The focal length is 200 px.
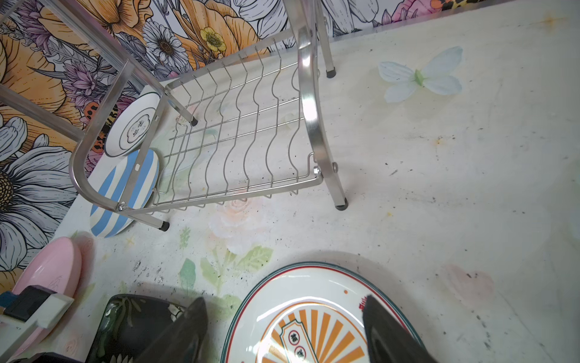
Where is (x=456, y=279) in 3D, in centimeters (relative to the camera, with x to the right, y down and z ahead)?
(16.1, 7.8, 18.9)

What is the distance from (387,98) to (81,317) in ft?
2.000

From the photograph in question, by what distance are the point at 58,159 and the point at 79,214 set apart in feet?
0.509

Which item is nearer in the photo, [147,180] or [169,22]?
[147,180]

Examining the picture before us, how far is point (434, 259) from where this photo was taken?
201 millimetres

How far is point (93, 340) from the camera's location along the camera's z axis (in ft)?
1.069

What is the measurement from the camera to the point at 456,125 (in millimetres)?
242

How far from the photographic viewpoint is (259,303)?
0.236 metres

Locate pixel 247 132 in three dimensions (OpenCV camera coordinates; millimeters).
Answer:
(-70, -99, 380)

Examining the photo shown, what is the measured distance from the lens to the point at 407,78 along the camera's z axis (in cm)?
29.3

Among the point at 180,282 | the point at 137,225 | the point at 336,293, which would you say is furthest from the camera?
the point at 137,225

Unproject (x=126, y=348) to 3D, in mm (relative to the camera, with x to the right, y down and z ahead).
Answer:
(-228, 213, 292)

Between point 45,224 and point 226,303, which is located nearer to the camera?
point 226,303

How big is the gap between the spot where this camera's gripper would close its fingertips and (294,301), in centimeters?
15.6

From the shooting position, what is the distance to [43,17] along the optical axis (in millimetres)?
490

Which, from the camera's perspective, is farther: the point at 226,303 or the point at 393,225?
the point at 226,303

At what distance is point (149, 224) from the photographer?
0.336m

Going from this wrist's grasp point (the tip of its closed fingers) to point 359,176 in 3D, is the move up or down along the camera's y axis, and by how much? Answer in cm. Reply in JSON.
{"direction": "up", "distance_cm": 6.7}

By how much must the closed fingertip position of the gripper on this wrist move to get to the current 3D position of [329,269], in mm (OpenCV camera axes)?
(47, 29, 121)

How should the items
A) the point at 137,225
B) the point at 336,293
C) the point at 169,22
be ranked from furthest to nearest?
the point at 169,22 > the point at 137,225 > the point at 336,293

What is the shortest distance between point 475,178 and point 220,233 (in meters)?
0.326

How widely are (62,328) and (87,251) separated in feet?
0.429

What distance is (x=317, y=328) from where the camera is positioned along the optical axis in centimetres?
21.7

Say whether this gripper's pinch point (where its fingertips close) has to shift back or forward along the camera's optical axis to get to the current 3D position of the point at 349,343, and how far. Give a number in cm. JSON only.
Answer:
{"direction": "forward", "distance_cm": 10.5}

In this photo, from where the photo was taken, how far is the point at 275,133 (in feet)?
1.141

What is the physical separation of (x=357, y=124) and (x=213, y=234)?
26.8 cm

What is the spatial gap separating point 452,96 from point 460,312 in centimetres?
23.4
